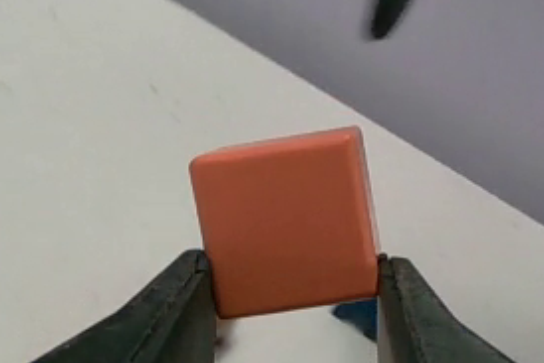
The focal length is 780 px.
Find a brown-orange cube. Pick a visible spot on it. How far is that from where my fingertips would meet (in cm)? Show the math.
Where the fingertips would meet: pixel (296, 274), depth ≈ 14.9 cm
Brown-orange cube: pixel (284, 203), depth ≈ 13.6 cm
Forward = object depth - fingertip depth = 13.6 - 14.9 = -1.3 cm
Right of the fingertips ≈ -0.2 cm
Down from the fingertips ≈ -1.4 cm
Straight-line distance = √(forward² + right² + down²) = √((-1.3)² + (-0.2)² + (-1.4)²) = 1.9 cm
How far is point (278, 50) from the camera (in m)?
0.850
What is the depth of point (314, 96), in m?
0.771
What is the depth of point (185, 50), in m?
0.728
